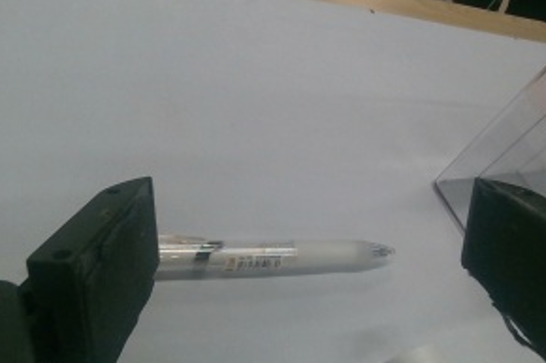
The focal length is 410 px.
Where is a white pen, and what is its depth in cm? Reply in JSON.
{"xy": [194, 256], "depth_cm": 16.1}
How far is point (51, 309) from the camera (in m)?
0.064
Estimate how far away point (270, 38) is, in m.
0.288
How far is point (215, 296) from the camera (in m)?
0.158
